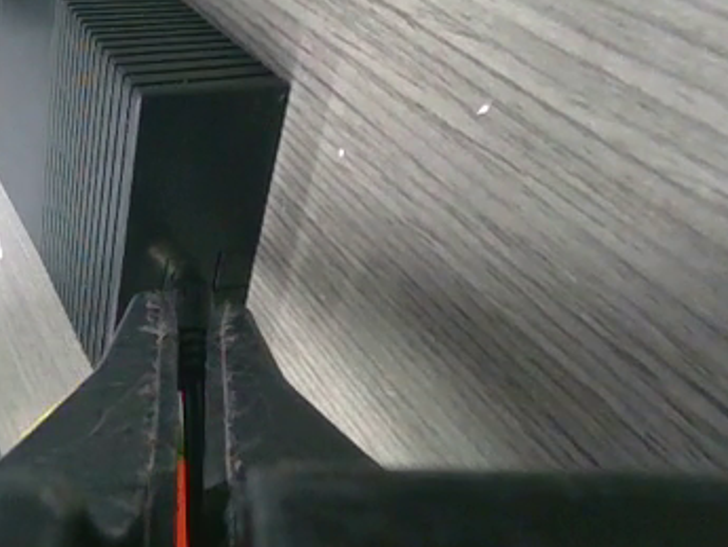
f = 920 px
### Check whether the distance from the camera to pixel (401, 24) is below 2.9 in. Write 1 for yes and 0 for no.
0

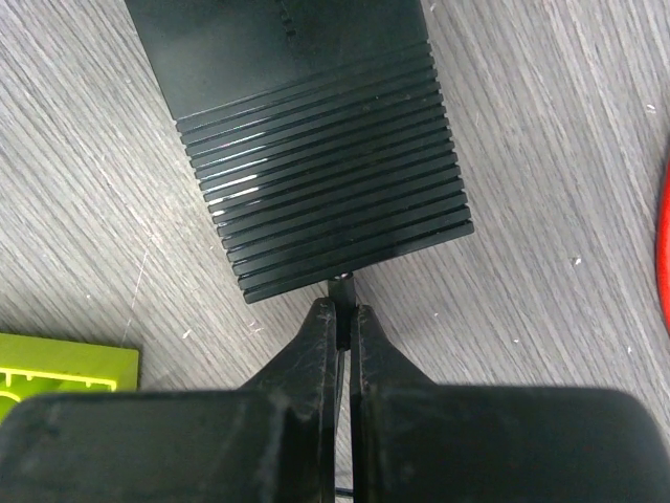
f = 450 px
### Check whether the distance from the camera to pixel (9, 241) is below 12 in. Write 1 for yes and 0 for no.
1

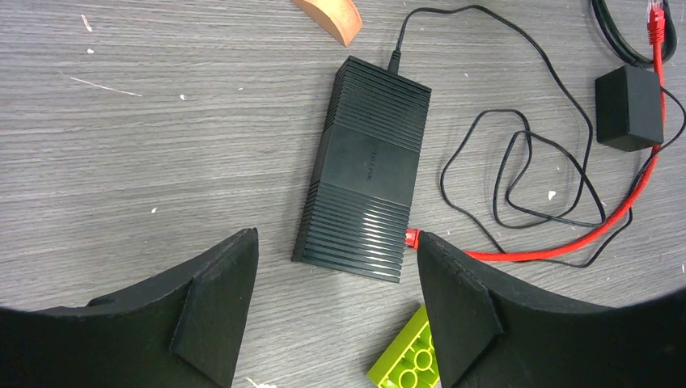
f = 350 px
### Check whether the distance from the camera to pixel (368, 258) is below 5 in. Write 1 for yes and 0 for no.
0

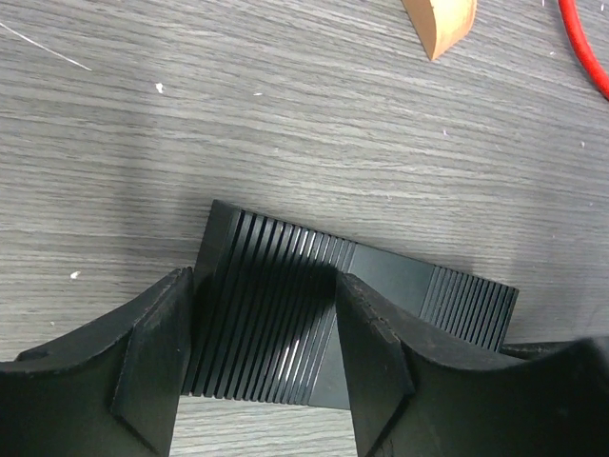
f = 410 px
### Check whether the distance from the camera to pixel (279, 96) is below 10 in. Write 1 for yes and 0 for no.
1

